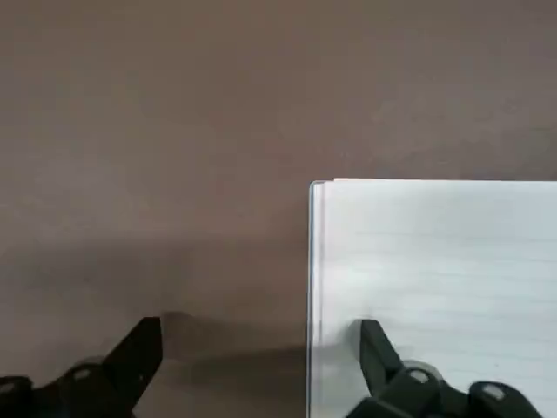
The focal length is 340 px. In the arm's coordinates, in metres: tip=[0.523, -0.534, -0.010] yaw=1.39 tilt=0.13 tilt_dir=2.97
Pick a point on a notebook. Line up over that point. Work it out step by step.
Notebook: at (449, 261)
Spot straight below the gripper: (262, 323)
Error right in the picture: about 0.082 m
Error up in the picture: about 0.030 m
Picture right, in the arm's axes = (cos(yaw), sin(yaw)) = (cos(1.39), sin(1.39)) = (0.180, 0.984)
Picture up, in the arm's axes = (-sin(yaw), cos(yaw)) = (-0.984, 0.180)
Move = error right * picture right + error up * picture up = 0.082 * (0.180, 0.984) + 0.030 * (-0.984, 0.180) = (-0.015, 0.086) m
Target = tip + move = (0.523, -0.534) + (-0.015, 0.086) = (0.508, -0.448) m
Length of the move = sqrt((-0.015)^2 + 0.086^2) = 0.087 m
Lined up before the move (within 0.02 m)? 0.087 >= 0.02, so no
